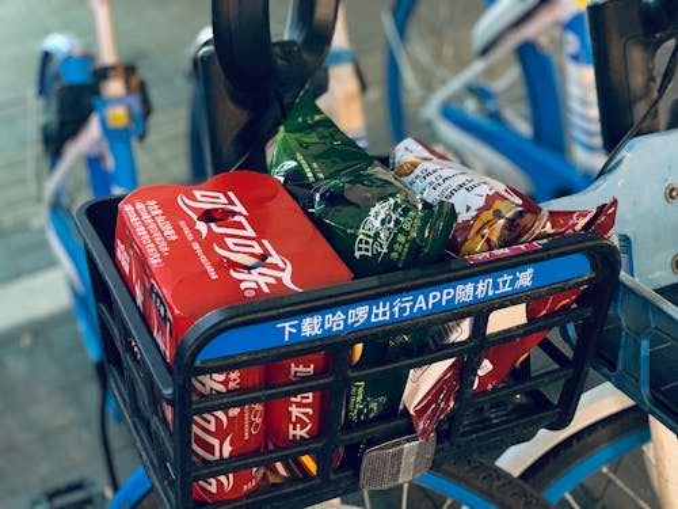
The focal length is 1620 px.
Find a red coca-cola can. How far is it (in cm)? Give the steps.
Location: (228, 435)
Endpoints: (223, 500), (233, 369)
Size in pixels = √((233 − 223)² + (500 − 369)²) = 131 px
Real size ≈ 10.5 cm
Depth = focal length × real size / size in pixels = 1620 × 10.5 / 131 = 129.8 cm
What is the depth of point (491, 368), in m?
1.39
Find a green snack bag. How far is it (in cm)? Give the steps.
Location: (355, 197)
Endpoints: (281, 129), (429, 262)
Size in pixels = √((429 − 281)² + (262 − 129)²) = 199 px
Real size ≈ 16.7 cm
Depth = focal length × real size / size in pixels = 1620 × 16.7 / 199 = 135.9 cm
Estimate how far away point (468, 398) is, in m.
1.36
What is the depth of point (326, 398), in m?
1.32
